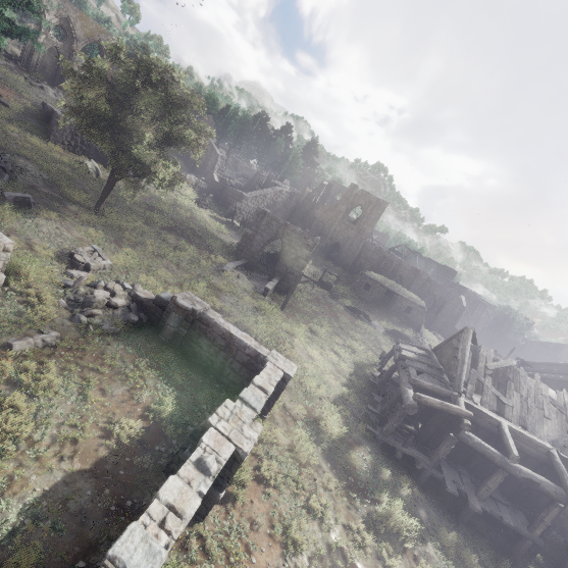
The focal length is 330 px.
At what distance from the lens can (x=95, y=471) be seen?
7.95 meters

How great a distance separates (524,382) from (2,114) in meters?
40.3

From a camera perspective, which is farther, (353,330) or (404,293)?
(404,293)

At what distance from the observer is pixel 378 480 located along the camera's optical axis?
44.7 feet

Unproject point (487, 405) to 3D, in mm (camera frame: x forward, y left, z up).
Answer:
(17626, -10720, -6385)

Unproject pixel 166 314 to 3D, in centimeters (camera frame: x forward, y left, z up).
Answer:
(1382, 503, -131)

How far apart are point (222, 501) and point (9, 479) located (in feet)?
17.2

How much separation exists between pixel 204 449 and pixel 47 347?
659 centimetres

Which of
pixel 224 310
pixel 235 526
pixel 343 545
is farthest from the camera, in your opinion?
pixel 224 310

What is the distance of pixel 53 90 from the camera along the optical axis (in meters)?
37.2

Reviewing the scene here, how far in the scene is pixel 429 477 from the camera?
1702 cm

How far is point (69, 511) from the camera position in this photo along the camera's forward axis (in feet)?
22.9

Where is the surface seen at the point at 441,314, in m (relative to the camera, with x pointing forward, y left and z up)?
(46.93, -22.11, -4.30)

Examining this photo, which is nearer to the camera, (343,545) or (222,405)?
(222,405)

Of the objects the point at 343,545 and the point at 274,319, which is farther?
the point at 274,319

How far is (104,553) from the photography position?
22.2ft

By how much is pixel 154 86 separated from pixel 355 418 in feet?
68.1

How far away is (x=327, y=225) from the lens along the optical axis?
47253 millimetres

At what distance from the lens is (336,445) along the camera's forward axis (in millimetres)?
14260

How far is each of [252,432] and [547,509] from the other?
14524 mm

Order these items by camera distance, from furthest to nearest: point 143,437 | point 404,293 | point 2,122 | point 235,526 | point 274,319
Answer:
1. point 404,293
2. point 2,122
3. point 274,319
4. point 143,437
5. point 235,526

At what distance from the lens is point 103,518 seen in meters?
7.25

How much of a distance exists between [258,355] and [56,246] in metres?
10.8
